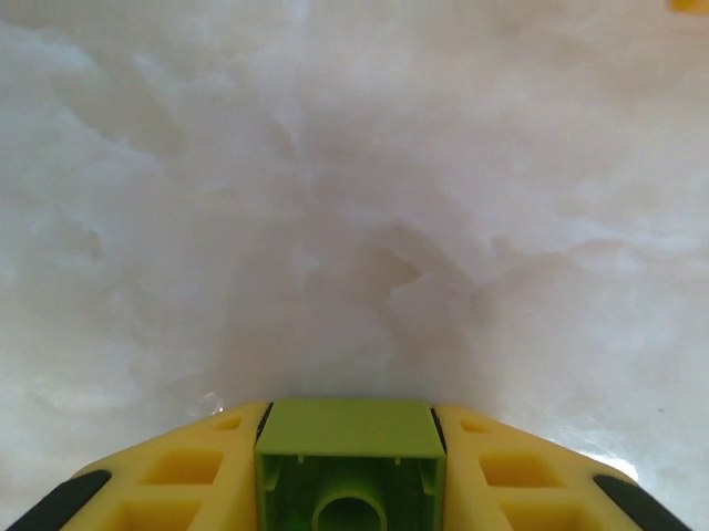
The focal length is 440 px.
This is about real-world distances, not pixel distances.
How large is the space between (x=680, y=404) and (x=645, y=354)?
0.046 feet

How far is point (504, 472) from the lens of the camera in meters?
0.068

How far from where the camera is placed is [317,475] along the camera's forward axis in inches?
3.10

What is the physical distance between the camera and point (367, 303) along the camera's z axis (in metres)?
0.094

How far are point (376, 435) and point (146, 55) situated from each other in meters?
0.087

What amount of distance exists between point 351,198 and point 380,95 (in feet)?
0.070

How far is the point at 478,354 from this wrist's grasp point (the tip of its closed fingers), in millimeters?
32

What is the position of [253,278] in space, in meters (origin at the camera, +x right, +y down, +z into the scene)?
(-0.020, 0.002, 0.094)

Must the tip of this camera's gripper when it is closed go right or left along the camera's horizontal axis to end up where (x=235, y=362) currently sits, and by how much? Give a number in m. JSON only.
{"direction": "left", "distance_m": 0.026}

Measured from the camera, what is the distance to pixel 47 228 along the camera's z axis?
95mm

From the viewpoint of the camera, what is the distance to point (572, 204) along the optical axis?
8.9 centimetres

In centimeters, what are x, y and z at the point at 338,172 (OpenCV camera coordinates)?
(-0.2, -2.0, 9.0)

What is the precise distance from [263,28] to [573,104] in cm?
6.4

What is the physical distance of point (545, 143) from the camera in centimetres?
8.7

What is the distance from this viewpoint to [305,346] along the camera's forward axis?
96 millimetres

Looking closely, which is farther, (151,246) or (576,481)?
(151,246)

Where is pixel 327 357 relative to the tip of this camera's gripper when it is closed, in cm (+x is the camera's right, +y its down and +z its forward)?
(-0.5, -1.5, 0.2)

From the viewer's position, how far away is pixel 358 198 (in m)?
0.091

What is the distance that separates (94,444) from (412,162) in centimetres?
9.8

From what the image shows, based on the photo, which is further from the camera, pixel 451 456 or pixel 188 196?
pixel 188 196

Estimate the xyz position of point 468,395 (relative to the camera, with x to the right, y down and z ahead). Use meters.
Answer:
(0.027, 0.028, 0.096)

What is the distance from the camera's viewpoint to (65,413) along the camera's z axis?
0.101 meters

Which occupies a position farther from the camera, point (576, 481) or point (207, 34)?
point (207, 34)
